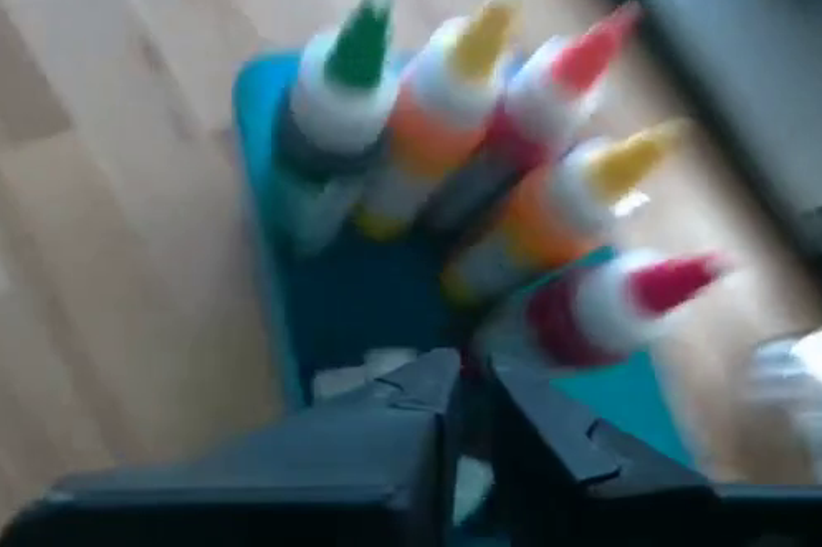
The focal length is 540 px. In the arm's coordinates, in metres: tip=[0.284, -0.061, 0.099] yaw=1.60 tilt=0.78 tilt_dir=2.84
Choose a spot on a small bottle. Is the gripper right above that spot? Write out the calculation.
Small bottle: pixel (329, 129)
Going straight down, the gripper lands at: (363, 430)
Error right in the image ≈ -0.031 m
Error up in the image ≈ 0.071 m
Image right, in the arm's axes = (cos(yaw), sin(yaw)) = (cos(1.60), sin(1.60)) = (-0.029, 1.000)
Image up, in the arm's axes = (-sin(yaw), cos(yaw)) = (-1.000, -0.029)
Move = error right × image right + error up × image up = -0.031 × (-0.029, 1.000) + 0.071 × (-1.000, -0.029) = (-0.070, -0.033) m
Goal = tip + move = (0.284, -0.061) + (-0.070, -0.033) = (0.214, -0.094) m
Length of the move = √((-0.070)² + (-0.033)²) = 0.077 m
Lined up (within 0.02 m)? 0.077 ≥ 0.02, so no
